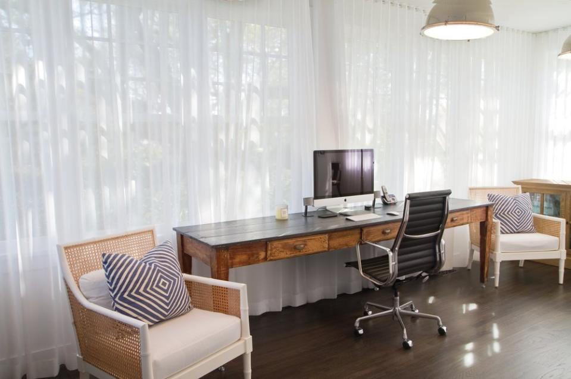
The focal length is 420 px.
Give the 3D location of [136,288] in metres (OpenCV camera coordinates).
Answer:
(-0.72, 0.47, 2.01)

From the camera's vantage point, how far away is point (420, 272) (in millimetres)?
2854

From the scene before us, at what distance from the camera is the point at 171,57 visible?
2.82 metres

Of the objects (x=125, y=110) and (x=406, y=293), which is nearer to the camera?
(x=125, y=110)

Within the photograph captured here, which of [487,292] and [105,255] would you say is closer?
[105,255]

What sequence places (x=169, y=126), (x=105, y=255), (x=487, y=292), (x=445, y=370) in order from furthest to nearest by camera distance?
(x=487, y=292), (x=169, y=126), (x=445, y=370), (x=105, y=255)

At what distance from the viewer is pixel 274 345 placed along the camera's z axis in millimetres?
2781

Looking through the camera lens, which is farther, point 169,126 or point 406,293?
point 406,293

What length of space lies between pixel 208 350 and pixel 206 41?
205 cm

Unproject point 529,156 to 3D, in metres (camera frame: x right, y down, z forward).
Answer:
(3.00, -0.41, 5.13)

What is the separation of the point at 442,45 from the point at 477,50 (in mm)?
561

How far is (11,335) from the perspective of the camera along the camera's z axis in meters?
2.44

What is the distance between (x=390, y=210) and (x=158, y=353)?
7.42ft

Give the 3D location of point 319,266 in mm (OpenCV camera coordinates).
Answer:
(290, 654, 3562)

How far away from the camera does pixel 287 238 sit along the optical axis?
264 centimetres

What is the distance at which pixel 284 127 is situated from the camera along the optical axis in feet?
10.8

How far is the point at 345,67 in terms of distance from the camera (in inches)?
139

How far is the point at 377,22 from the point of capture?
12.3ft

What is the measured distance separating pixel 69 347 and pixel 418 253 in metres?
2.30

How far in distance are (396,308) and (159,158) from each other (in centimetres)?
194

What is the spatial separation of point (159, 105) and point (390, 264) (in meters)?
1.84

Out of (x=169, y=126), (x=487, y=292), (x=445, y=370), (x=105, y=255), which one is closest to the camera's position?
(x=105, y=255)

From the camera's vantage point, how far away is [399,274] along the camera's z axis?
2.67 metres
